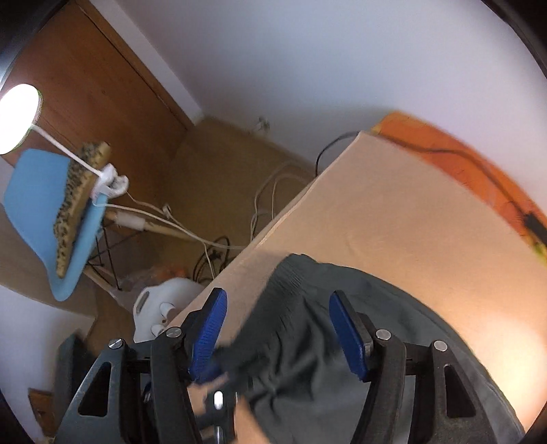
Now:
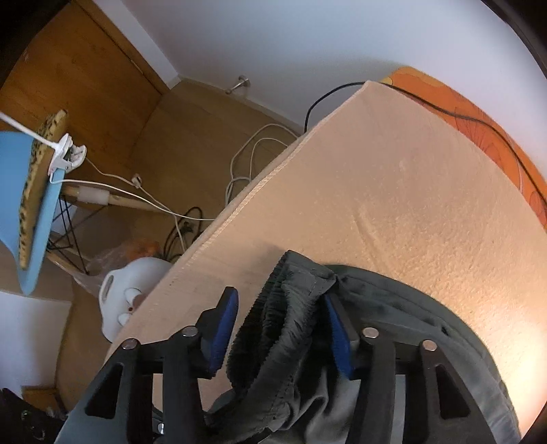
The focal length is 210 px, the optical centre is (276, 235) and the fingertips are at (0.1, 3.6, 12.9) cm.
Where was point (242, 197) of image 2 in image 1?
[267, 230]
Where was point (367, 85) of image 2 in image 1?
[360, 135]
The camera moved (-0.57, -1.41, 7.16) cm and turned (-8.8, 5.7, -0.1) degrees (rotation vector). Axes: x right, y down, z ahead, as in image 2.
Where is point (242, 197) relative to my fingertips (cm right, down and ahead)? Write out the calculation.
In image 1: (267, 230)
Lens distortion: small
Corrected for the turn = (267, 230) rotated by (8.8, -5.7, 0.1) degrees = (246, 197)
Disparity in x = 246 - 242 = 4 px, too small to triangulate
Estimated depth ≈ 15.4 cm
Right of the camera = (x - centre x) × depth / focal length = (242 - 276) × 15.4 / 210 = -2.5 cm
Down from the camera = (y - centre y) × depth / focal length = (197 - 235) × 15.4 / 210 = -2.8 cm
From the fingertips = (right, down, depth) - fingertips = (-2.5, -2.8, 15.4) - (0.1, 3.6, 12.9) = (-2.6, -6.4, 2.5) cm
Between the fingers? no
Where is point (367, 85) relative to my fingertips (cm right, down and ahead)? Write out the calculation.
In image 1: (360, 135)
Lens distortion: too large to triangulate
Estimated depth ≈ 15.7 cm
Right of the camera ≈ 9.3 cm
Down from the camera ≈ -15.2 cm
From the fingertips = (right, down, depth) - fingertips = (9.3, -15.2, 15.7) - (0.1, 3.6, 12.9) = (9.2, -18.8, 2.8) cm
Between the fingers? no
